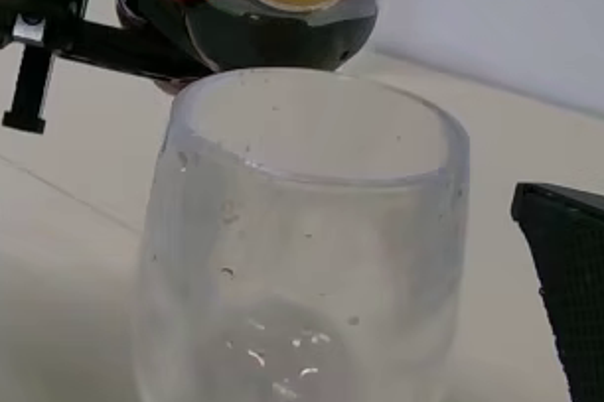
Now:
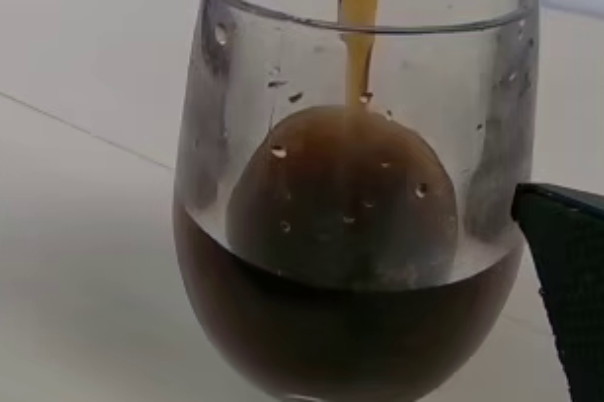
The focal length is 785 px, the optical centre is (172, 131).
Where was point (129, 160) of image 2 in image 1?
[99, 224]
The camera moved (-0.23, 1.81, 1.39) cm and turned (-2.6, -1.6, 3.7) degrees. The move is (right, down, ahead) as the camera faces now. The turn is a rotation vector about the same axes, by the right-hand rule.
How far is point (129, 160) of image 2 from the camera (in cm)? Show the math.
In image 1: (99, 224)
Lens distortion: small
Corrected for the turn = (99, 224) rotated by (2.6, 1.6, -3.7) degrees = (126, 192)
Shift in y = 192 - 160 = 32 px
Pixels from centre = 192 - 131 = 61 px
Depth = (focal length * move down - pixels from centre * move ahead) / shift = (785 * 1.81 - 61 * 1.39) / 32 = (1420.85 - 84.79) / 32 = 1336.06 / 32 = 41.8 cm
